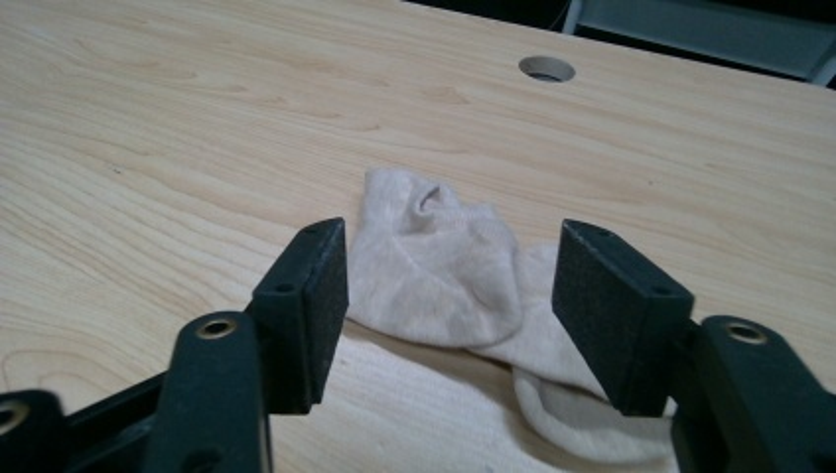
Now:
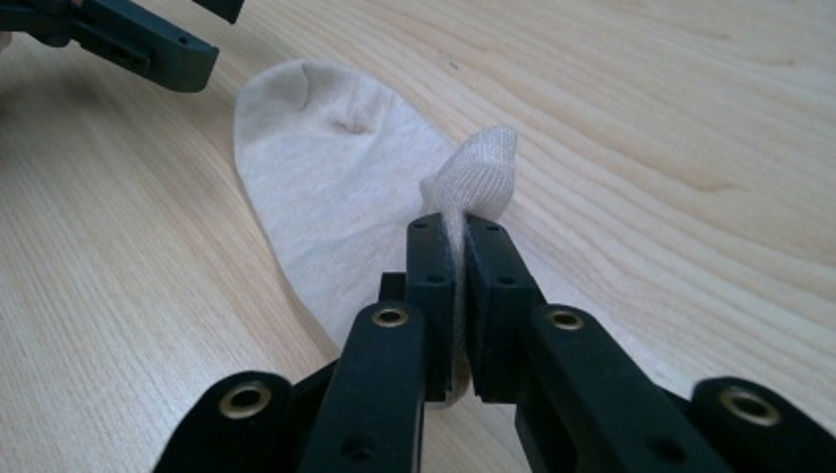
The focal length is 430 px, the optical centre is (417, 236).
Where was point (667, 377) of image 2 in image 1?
hidden
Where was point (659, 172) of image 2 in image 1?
[270, 221]
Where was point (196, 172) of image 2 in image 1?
out of view
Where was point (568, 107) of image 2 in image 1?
[210, 187]
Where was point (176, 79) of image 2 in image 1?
moved
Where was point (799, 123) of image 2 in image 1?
[374, 167]
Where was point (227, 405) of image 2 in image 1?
on the gripper
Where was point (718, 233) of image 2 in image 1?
hidden
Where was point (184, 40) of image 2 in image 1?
moved
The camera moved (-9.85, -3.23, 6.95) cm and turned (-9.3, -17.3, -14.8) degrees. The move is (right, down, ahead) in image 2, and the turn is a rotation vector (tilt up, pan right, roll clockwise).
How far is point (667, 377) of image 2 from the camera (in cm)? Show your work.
Same point in image 1: hidden, so can't triangulate
Estimated depth ~ 13.1 cm
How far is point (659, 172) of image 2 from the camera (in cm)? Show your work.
Same point in image 1: (270, 221)
Lens distortion: small
Corrected for the turn = (270, 221) rotated by (9.3, 17.3, 14.8) degrees = (420, 133)
Disparity in x = 420 - 659 = -239 px
Pixels from centre = 420 - 417 = 3 px
Depth = (focal length * move right - pixels from centre * move ahead) / disparity = (430 * (-9.85) - 3 * 6.95) / (-239) = (-4235.5 - 20.85) / (-239) = -4256.35 / (-239) = 17.8 cm
